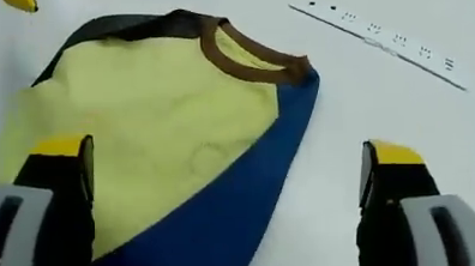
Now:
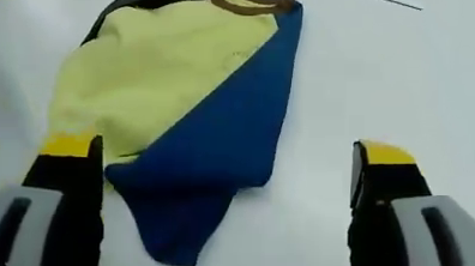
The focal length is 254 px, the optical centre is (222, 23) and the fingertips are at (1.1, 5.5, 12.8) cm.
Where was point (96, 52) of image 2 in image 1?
[43, 102]
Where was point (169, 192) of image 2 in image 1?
out of view
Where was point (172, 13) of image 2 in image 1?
[147, 57]
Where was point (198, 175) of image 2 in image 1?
out of view
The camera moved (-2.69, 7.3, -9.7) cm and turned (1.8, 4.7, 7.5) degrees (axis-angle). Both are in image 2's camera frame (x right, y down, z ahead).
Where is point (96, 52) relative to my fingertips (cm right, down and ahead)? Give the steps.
Match in image 1: (43, 102)
Lens distortion: too large to triangulate
Depth ≈ 27.3 cm
Right of the camera ≈ -14.9 cm
Down from the camera ≈ 3.4 cm
Offset = (right, down, depth) − fingertips = (-14.9, 3.4, 27.3) − (1.1, 5.5, 12.8) = (-16.0, -2.1, 14.5) cm
Between the fingers? no
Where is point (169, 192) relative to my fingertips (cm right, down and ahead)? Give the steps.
Match in image 1: out of view, so can't triangulate
Depth ≈ 14.5 cm
Right of the camera ≈ -3.6 cm
Down from the camera ≈ 11.7 cm
Offset = (right, down, depth) − fingertips = (-3.6, 11.7, 14.5) − (1.1, 5.5, 12.8) = (-4.7, 6.2, 1.7) cm
Between the fingers? no
